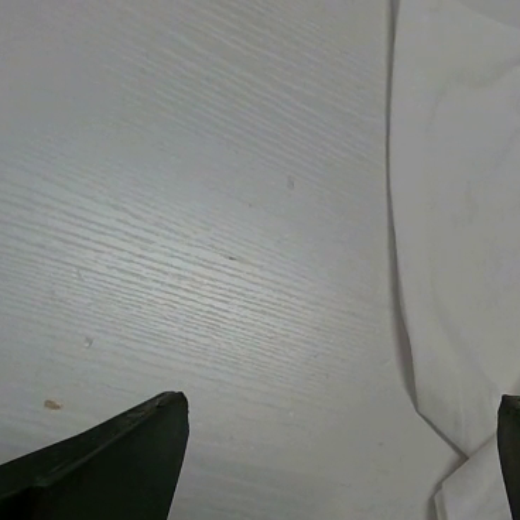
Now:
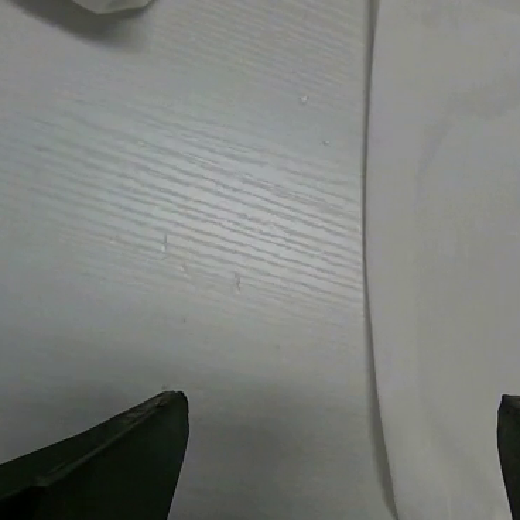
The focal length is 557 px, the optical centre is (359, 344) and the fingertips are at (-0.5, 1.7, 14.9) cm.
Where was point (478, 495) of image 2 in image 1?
[480, 376]
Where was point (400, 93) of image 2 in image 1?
[414, 61]
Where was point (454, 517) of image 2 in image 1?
[463, 393]
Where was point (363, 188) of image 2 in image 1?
[387, 126]
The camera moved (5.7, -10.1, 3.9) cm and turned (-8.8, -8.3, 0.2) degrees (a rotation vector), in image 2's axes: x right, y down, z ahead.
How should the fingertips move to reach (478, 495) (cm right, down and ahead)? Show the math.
In image 1: (480, 376)
Lens distortion: small
Without the rotation = (480, 376) rotated by (8.8, 8.3, -0.2) degrees = (569, 289)
Parallax in y = 289 - 495 = -206 px
Pixels from centre = 289 - 344 = -55 px
Depth = (focal length * move down - pixels from centre * move ahead) / parallax = (557 * (-10.1) - (-55) * 3.9) / (-206) = (-5625.7 - (-214.5)) / (-206) = -5411.2 / (-206) = 26.3 cm
Right of the camera = (x - centre x) * depth / focal length = (478 - 359) * 26.3 / 557 = 5.6 cm
Down from the camera = (y - centre y) * depth / focal length = (495 - 344) * 26.3 / 557 = 7.1 cm
Offset = (right, down, depth) - fingertips = (5.6, 7.1, 26.3) - (-0.5, 1.7, 14.9) = (6.1, 5.4, 11.4) cm
Between the fingers? no
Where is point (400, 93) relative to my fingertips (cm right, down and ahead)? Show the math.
In image 1: (414, 61)
Lens distortion: small
Without the rotation = (414, 61) rotated by (8.8, 8.3, -0.2) degrees = (506, -67)
Parallax in y = -67 - 93 = -160 px
Pixels from centre = -67 - 344 = -411 px
Depth = (focal length * move down - pixels from centre * move ahead) / parallax = (557 * (-10.1) - (-411) * 3.9) / (-160) = (-5625.7 - (-1602.9)) / (-160) = -4022.8 / (-160) = 25.1 cm
Right of the camera = (x - centre x) * depth / focal length = (400 - 359) * 25.1 / 557 = 1.8 cm
Down from the camera = (y - centre y) * depth / focal length = (93 - 344) * 25.1 / 557 = -11.3 cm
Offset = (right, down, depth) - fingertips = (1.8, -11.3, 25.1) - (-0.5, 1.7, 14.9) = (2.3, -13.0, 10.2) cm
Between the fingers? no
